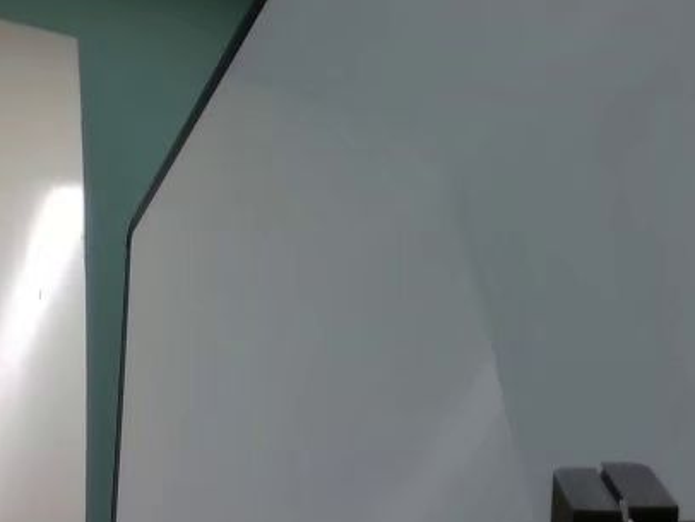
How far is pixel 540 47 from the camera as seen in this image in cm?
36.5

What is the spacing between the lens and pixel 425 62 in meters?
0.45

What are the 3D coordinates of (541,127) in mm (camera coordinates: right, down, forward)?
(66, -45, 354)

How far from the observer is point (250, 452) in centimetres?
55.4

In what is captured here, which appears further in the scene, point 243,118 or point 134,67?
point 134,67

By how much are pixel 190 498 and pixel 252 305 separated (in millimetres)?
137

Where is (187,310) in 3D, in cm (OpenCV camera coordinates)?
(-11.3, 3.5, 72.6)

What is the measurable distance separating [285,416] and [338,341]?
0.07m

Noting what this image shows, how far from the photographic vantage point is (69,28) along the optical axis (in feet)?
6.04

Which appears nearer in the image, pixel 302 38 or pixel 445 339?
pixel 445 339

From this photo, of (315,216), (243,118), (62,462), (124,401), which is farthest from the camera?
(62,462)

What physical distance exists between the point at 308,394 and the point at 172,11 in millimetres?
1587

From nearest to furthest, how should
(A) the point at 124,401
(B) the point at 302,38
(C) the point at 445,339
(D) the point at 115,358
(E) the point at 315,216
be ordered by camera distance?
(C) the point at 445,339 < (E) the point at 315,216 < (B) the point at 302,38 < (A) the point at 124,401 < (D) the point at 115,358

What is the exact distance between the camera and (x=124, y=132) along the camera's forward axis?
1.80m

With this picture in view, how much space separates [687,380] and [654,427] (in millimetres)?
17

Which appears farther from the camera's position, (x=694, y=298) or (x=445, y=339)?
(x=445, y=339)

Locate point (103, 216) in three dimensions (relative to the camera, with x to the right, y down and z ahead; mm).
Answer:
(-401, -73, 1714)

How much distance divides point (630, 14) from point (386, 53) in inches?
7.10

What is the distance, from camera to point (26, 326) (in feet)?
4.48

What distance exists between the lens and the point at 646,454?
0.28 meters

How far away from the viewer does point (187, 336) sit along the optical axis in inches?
28.13

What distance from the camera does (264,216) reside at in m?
0.60

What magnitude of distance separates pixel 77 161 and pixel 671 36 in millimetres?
1390
